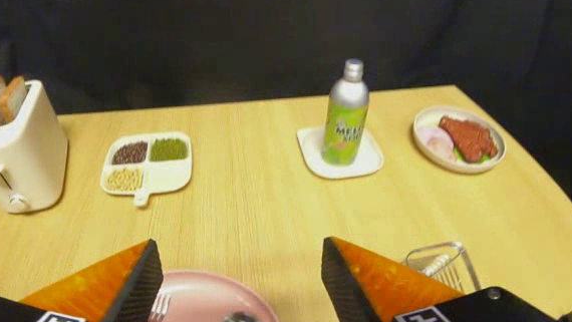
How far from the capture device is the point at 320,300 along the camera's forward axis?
0.37m

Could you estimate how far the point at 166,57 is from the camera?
0.70 meters

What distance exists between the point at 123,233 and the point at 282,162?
29.6 centimetres

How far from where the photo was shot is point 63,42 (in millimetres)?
624

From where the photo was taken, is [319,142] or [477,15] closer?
[319,142]

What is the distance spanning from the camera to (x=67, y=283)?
0.306 ft

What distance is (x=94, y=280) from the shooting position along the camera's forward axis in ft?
0.33

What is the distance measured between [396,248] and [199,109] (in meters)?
0.52

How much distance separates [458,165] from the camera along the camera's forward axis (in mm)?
525

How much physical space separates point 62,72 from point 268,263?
75.0 centimetres

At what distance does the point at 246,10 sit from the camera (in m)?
0.63

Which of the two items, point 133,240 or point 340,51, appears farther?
point 340,51

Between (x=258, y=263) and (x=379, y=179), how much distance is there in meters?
0.26

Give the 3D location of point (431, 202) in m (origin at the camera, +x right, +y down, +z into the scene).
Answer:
(0.234, 0.083, 0.494)

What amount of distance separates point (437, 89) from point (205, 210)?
67.4cm

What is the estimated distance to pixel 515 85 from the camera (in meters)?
0.87

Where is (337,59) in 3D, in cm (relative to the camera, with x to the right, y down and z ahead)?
(13.1, -27.7, 75.8)

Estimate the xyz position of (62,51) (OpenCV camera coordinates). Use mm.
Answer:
(-560, -299, 644)

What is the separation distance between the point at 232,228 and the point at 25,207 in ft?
1.08

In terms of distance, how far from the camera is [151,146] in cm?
57.3

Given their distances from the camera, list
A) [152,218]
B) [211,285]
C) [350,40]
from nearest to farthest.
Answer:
[211,285], [152,218], [350,40]

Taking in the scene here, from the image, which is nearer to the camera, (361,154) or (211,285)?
(211,285)

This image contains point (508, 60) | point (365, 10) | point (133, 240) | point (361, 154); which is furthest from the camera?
point (508, 60)
